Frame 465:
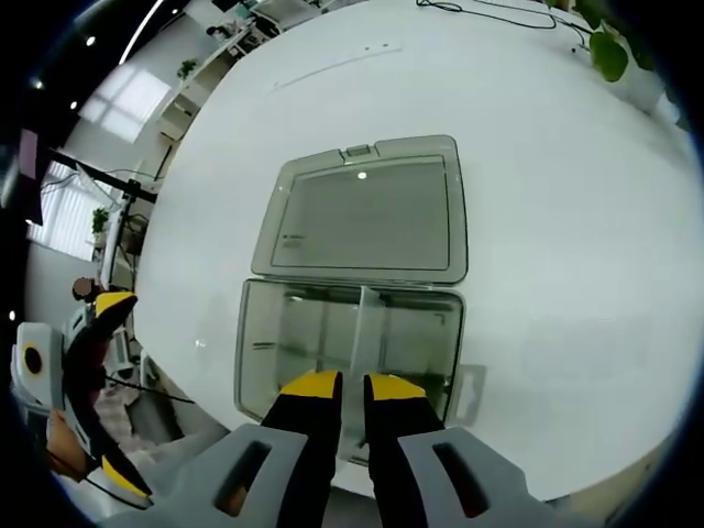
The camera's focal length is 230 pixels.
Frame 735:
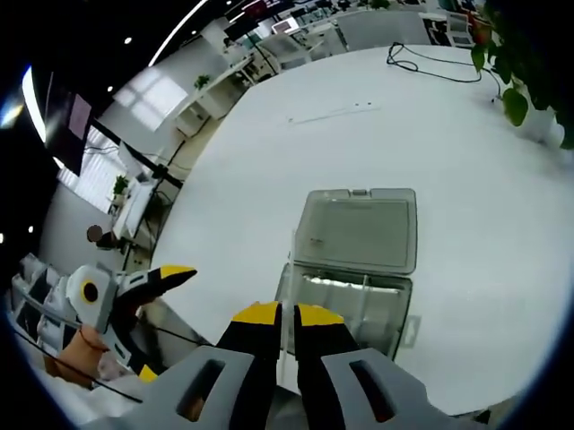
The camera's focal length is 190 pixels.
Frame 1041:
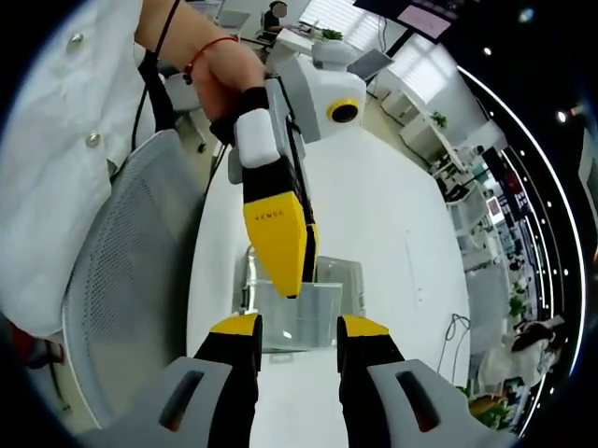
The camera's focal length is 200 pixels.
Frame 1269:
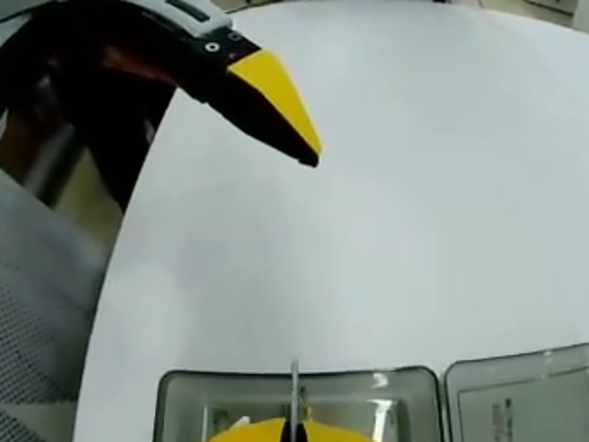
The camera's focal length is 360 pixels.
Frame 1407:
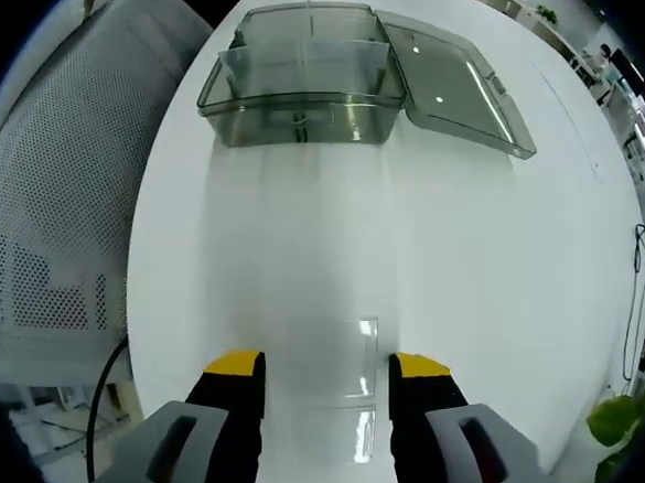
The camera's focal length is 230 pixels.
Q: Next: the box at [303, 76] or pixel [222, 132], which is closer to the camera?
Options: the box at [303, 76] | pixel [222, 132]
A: pixel [222, 132]
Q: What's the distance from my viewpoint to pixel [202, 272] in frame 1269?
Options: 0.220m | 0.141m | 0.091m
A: 0.220m
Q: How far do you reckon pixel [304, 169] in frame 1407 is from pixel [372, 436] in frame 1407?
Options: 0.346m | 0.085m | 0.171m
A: 0.171m
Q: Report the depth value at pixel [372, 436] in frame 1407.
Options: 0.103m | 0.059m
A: 0.103m
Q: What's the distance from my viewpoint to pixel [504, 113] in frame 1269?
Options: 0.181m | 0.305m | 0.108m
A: 0.305m
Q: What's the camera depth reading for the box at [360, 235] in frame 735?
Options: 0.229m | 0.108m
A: 0.229m
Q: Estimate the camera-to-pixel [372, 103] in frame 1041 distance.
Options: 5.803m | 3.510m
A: 3.510m
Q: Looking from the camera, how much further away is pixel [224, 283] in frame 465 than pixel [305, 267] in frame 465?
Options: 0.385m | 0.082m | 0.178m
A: 0.082m
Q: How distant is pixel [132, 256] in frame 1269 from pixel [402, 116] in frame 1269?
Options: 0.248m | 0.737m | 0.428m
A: 0.248m
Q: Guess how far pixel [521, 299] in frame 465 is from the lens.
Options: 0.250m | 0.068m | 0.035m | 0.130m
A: 0.130m
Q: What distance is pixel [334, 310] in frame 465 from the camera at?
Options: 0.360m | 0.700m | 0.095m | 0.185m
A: 0.185m
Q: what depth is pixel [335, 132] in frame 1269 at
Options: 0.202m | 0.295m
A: 0.295m
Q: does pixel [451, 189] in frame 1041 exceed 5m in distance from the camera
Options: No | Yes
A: No
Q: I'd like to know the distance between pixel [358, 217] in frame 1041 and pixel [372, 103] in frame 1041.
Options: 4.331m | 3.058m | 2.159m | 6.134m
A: 4.331m
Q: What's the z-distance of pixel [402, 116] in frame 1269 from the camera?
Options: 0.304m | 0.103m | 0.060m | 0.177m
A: 0.304m
